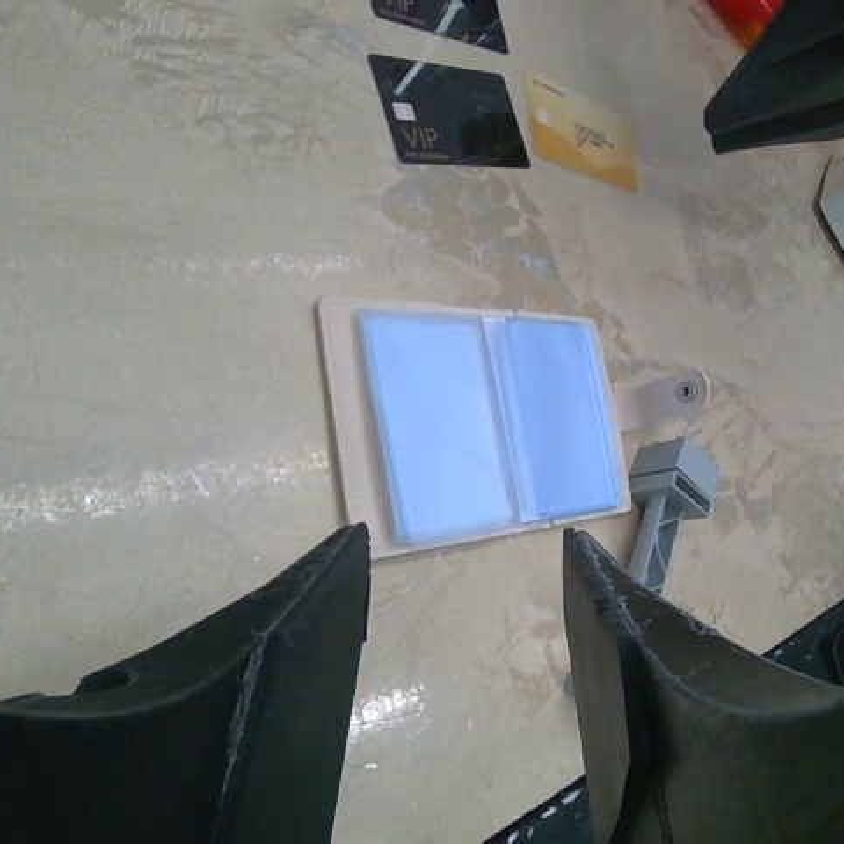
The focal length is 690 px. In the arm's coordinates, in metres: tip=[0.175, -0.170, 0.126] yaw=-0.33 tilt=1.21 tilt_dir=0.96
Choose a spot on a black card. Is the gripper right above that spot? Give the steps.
Black card: at (449, 115)
Spot straight below the gripper: (275, 572)
Offset right in the image ≈ 0.065 m
Offset up in the image ≈ 0.222 m
Image right, in the arm's axes = (cos(yaw), sin(yaw)) = (cos(-0.33), sin(-0.33)) = (0.946, -0.324)
Image up, in the arm's axes = (-sin(yaw), cos(yaw)) = (0.324, 0.946)
Move = offset right · image right + offset up · image up = 0.065 · (0.946, -0.324) + 0.222 · (0.324, 0.946) = (0.133, 0.189) m
Target = tip + move = (0.175, -0.170) + (0.133, 0.189) = (0.308, 0.019) m
Distance to move = √(0.133² + 0.189²) = 0.231 m
Lined up (within 0.02 m)? 0.231 ≥ 0.02, so no
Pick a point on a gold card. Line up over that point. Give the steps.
Gold card: at (579, 132)
Spot straight below the gripper: (275, 572)
Offset right in the image ≈ 0.153 m
Offset up in the image ≈ 0.256 m
Image right, in the arm's axes = (cos(yaw), sin(yaw)) = (cos(-0.33), sin(-0.33)) = (0.946, -0.324)
Image up, in the arm's axes = (-sin(yaw), cos(yaw)) = (0.324, 0.946)
Move = offset right · image right + offset up · image up = 0.153 · (0.946, -0.324) + 0.256 · (0.324, 0.946) = (0.228, 0.193) m
Target = tip + move = (0.175, -0.170) + (0.228, 0.193) = (0.403, 0.023) m
Distance to move = √(0.228² + 0.193²) = 0.299 m
Lined up already (within 0.02 m)? 0.299 ≥ 0.02, so no
